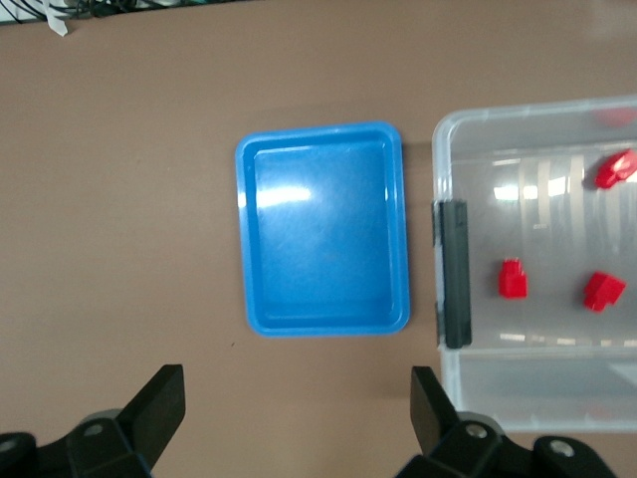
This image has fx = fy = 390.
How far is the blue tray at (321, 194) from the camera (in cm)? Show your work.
Physical size ≈ 33.1 cm
Opposite edges: (316, 127), (328, 334)
Size in pixels = √((328 - 316)² + (334 - 127)²) = 207 px
Depth = focal length × physical size / size in pixels = 390 × 33.1 / 207 = 62.4 cm
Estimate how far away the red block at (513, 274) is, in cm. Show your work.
Physical size ≈ 5.9 cm
Opposite edges: (513, 259), (513, 298)
Size in pixels = 298 - 259 = 39 px
Depth = focal length × physical size / size in pixels = 390 × 5.9 / 39 = 59.0 cm
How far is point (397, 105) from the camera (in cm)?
61.5
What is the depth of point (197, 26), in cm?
64.2
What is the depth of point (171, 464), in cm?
70.4
